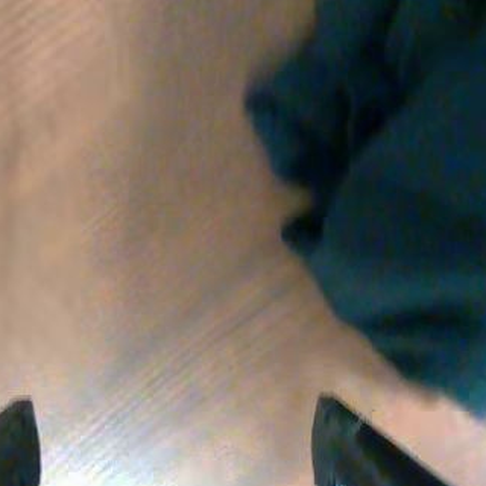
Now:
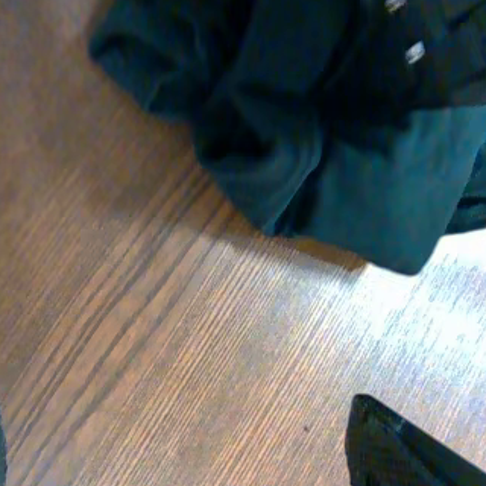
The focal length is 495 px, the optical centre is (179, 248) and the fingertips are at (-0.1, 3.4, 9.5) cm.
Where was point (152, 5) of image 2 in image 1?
[324, 74]
